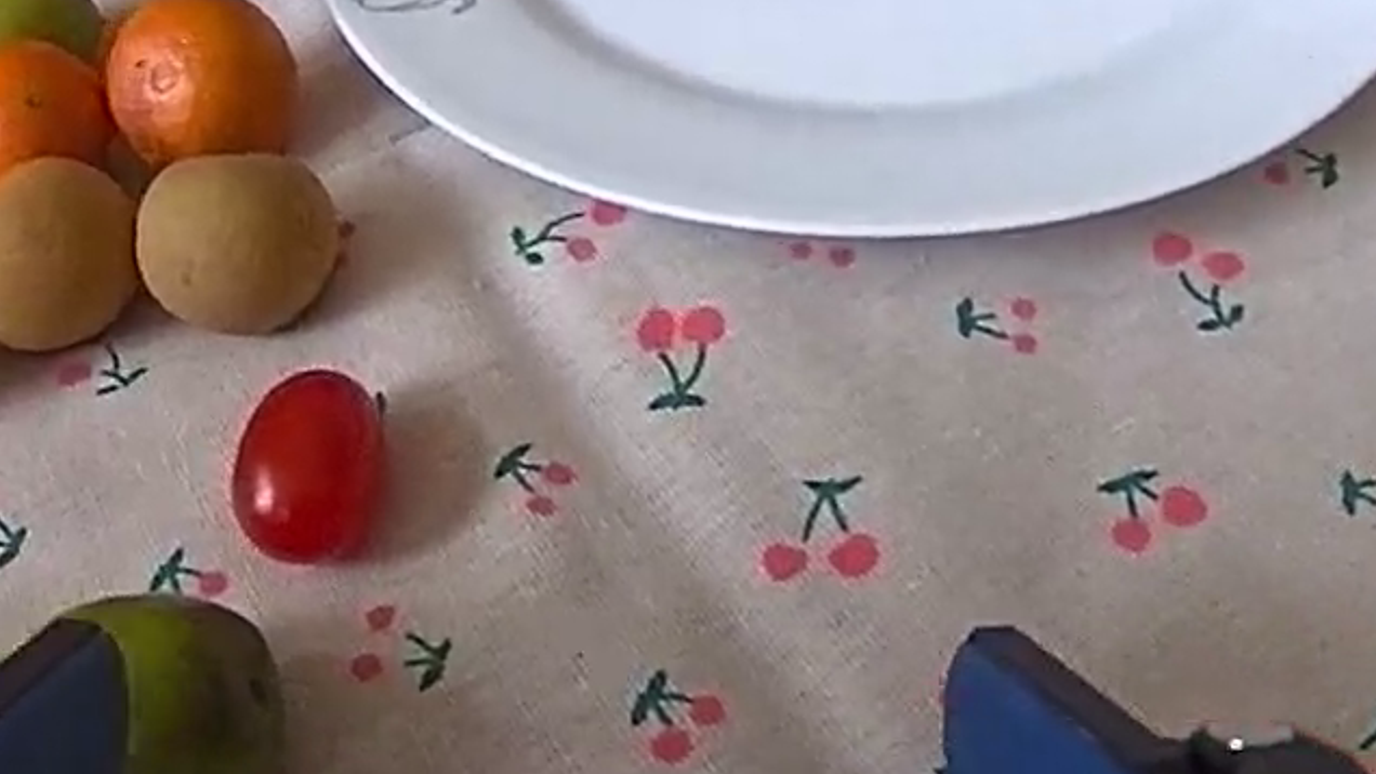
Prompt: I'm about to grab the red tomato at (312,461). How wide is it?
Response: ~1.9 centimetres

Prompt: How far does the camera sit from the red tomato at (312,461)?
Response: ~20.2 centimetres

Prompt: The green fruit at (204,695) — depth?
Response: ~17.1 centimetres

